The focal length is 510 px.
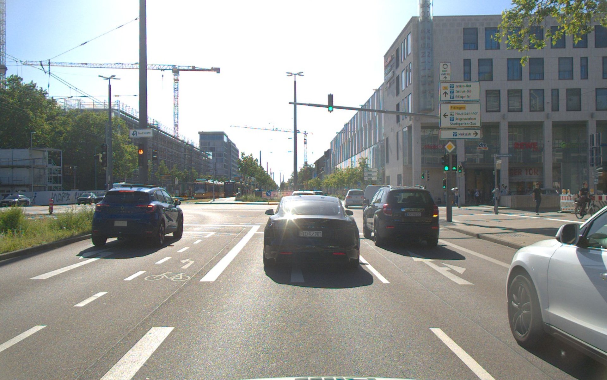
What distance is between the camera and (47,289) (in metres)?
7.85

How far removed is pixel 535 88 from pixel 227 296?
200 feet

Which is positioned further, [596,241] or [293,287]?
[293,287]

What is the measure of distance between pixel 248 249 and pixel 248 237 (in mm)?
3138

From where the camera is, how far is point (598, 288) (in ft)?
13.4

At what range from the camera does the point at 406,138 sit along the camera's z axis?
6377 centimetres

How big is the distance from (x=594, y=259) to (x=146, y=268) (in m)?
8.04

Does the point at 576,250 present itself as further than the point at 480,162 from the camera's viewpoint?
No

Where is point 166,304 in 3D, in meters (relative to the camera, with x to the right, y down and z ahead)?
(-1.95, 1.54, 7.00)

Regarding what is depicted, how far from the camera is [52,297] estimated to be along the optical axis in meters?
7.29

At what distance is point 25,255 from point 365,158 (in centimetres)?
6743

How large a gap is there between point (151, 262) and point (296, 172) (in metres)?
50.5

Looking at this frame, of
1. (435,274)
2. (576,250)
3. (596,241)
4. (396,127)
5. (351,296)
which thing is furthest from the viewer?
(396,127)

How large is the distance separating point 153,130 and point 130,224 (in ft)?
42.0

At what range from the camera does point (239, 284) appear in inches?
334

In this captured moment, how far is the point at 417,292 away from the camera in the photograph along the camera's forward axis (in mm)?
7925

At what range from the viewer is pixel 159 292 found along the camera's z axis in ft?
25.3

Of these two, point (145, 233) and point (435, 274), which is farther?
point (145, 233)

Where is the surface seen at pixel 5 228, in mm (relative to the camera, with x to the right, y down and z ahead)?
(-8311, 1075, 14004)

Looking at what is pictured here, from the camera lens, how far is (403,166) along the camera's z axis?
2607 inches

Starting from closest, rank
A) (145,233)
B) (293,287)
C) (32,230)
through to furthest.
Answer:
1. (293,287)
2. (145,233)
3. (32,230)

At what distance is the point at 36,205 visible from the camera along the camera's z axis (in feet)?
261

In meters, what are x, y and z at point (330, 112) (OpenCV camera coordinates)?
(1.12, -3.55, 25.58)
